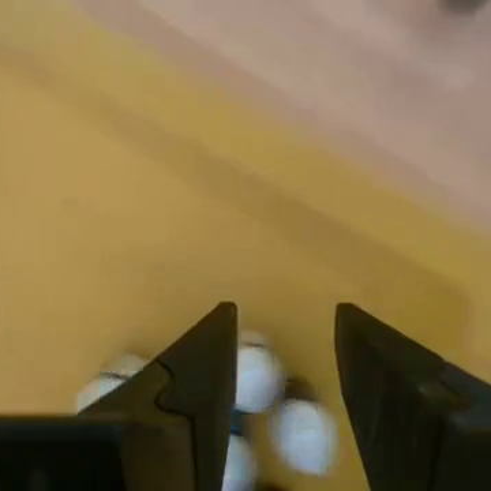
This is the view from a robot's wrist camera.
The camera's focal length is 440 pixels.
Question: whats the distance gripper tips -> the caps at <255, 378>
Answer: 5.7 centimeters

